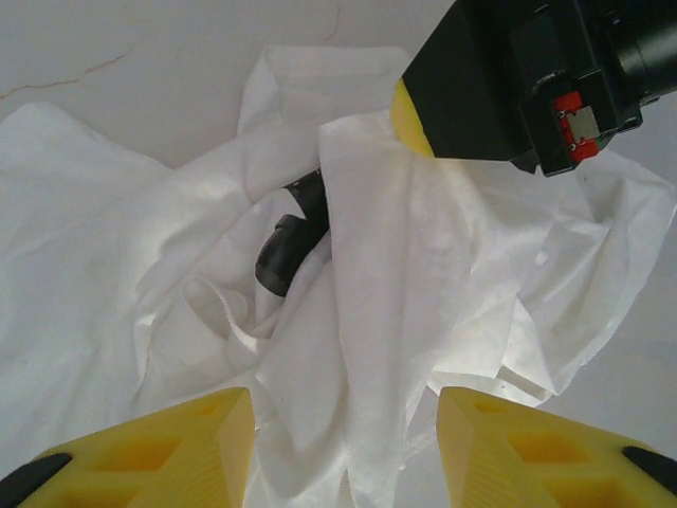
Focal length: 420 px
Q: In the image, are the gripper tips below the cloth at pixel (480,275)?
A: yes
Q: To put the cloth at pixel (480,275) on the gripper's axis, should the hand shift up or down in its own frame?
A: down
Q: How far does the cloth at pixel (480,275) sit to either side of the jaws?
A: right by 7.1cm
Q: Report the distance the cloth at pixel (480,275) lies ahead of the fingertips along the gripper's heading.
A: roughly 12.1cm
